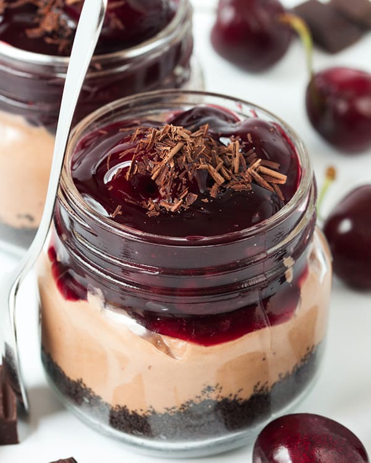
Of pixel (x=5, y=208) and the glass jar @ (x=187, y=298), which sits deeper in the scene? Pixel (x=5, y=208) lies farther out.
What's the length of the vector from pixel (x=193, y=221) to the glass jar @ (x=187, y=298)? It's about 1.8 cm.
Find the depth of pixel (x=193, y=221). Maybe 29.8 cm.
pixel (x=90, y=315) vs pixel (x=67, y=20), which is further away My answer is pixel (x=67, y=20).
